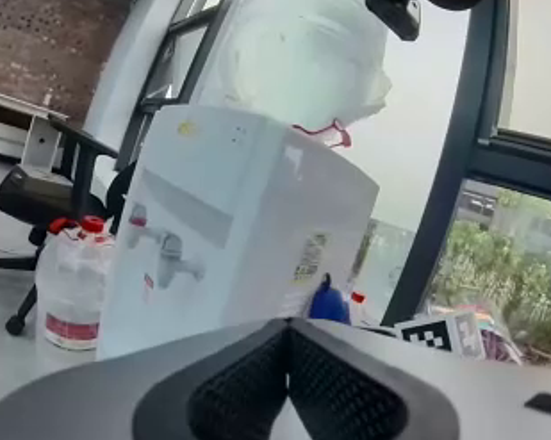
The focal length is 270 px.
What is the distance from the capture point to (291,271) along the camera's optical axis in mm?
314

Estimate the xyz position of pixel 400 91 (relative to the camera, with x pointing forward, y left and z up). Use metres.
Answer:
(0.862, -0.461, 0.470)

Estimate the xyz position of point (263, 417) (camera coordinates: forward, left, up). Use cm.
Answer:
(8.8, 0.5, -7.2)

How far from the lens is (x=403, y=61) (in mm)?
852

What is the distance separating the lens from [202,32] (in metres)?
1.97

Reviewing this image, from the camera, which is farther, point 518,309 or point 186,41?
point 186,41

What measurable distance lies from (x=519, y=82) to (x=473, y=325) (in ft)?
3.07

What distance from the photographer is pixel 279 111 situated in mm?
361

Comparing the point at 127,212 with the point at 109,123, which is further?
the point at 109,123

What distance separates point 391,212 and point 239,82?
0.69m

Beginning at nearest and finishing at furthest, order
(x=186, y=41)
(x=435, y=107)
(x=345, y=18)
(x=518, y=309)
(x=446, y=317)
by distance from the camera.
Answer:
(x=446, y=317), (x=345, y=18), (x=518, y=309), (x=435, y=107), (x=186, y=41)

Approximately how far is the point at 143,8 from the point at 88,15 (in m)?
0.87

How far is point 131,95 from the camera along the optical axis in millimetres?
2271

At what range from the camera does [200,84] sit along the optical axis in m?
1.74

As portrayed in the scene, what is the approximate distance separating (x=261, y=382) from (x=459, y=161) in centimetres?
76.3

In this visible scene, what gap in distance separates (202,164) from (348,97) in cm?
21.6

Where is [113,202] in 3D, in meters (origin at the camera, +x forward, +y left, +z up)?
(1.242, 0.812, 0.075)

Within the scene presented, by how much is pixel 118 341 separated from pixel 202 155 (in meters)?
0.35

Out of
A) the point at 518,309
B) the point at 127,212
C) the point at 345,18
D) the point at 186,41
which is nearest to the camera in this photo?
the point at 345,18

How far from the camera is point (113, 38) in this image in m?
2.61

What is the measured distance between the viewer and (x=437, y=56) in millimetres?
766

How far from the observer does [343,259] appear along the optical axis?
1.354 ft
